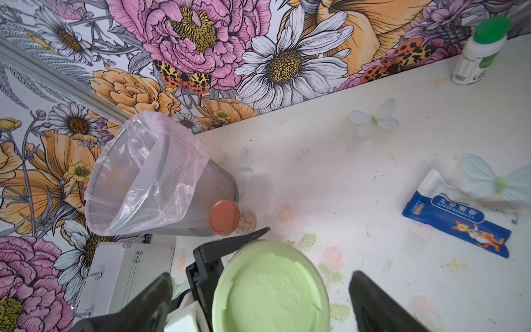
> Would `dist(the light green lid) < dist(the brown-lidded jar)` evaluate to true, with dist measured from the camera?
Yes.
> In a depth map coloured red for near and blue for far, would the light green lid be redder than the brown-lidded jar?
Yes.
